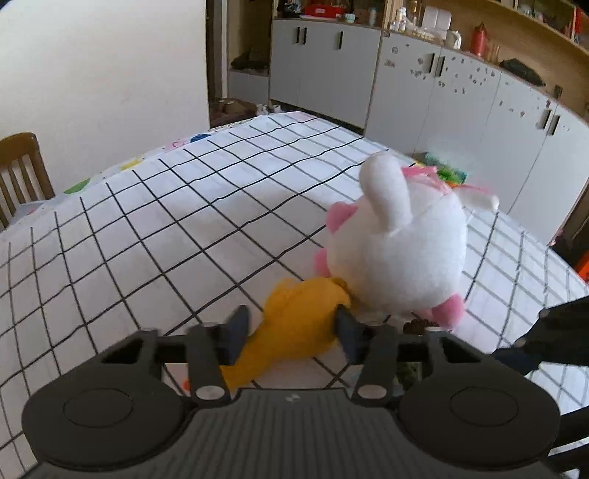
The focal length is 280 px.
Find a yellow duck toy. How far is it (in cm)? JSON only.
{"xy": [295, 317], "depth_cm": 14.0}
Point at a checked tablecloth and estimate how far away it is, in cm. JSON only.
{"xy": [155, 236], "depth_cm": 22.3}
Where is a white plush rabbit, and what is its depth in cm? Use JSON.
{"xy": [398, 254], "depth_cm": 13.8}
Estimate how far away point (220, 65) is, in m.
2.309
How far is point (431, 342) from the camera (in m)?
0.081
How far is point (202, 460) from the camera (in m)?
0.038
